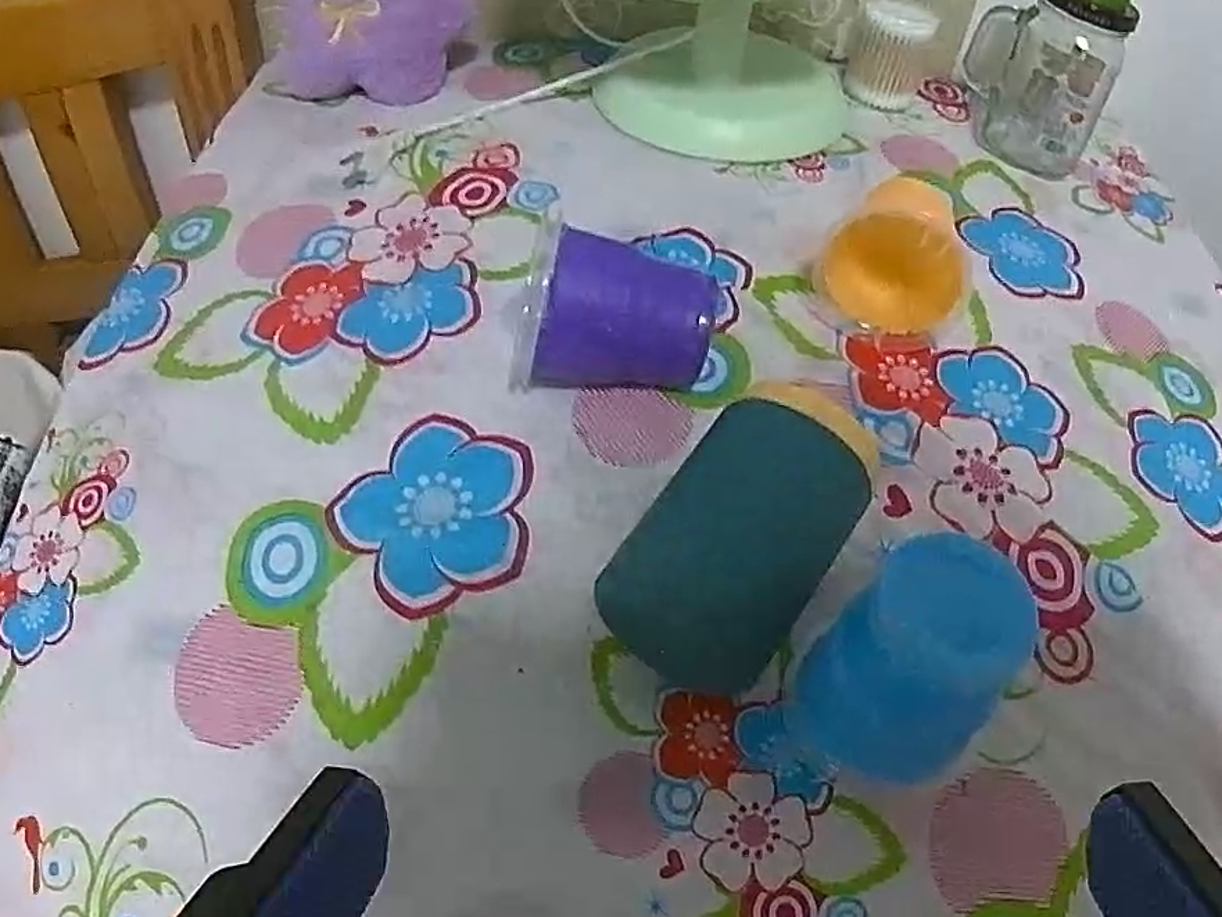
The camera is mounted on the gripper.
A gripper closing on the purple cup seen at (611, 312) needs an opening of about 8.0 centimeters.
The purple cup seen at (611, 312) appears at a camera distance of 33.7 centimeters.
